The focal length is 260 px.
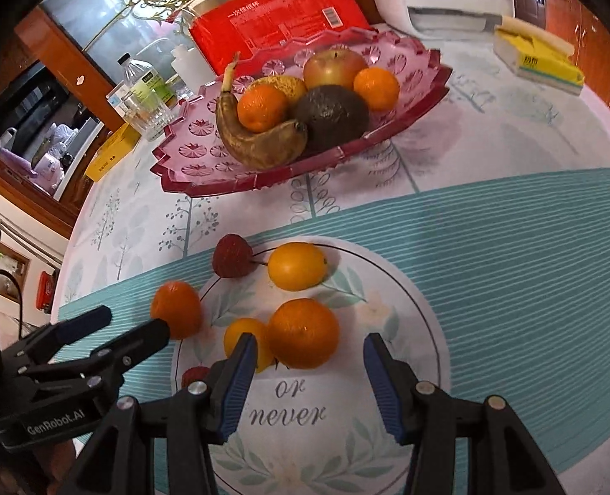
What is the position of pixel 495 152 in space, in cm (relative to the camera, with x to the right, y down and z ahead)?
(16.4, -8.7, 16.5)

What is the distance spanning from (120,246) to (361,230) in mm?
311

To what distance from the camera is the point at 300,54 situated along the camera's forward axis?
257 mm

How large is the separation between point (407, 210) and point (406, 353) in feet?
0.318

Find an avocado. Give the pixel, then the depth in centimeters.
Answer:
(332,113), 16.0 centimeters

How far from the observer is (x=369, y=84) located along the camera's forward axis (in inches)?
6.45

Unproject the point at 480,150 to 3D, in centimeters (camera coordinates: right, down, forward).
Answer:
(15.1, -8.9, 17.2)

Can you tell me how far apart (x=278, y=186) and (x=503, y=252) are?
0.187m

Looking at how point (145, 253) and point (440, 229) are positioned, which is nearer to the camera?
point (440, 229)

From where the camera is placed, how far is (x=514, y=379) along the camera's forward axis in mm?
97

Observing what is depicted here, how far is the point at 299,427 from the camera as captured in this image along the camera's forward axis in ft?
0.419

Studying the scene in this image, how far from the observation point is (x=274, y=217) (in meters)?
0.206

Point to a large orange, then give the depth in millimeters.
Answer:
(176, 309), 159 millimeters

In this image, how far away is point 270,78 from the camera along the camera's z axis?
8.19 inches

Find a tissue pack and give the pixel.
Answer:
(538, 56)

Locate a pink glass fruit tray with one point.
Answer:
[192, 160]

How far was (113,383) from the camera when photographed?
2.94 inches

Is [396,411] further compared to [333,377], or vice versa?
[333,377]

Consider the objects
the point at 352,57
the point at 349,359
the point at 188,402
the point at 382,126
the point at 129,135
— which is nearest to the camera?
the point at 188,402

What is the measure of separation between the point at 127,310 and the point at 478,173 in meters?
0.363

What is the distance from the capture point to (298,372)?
14.5 centimetres
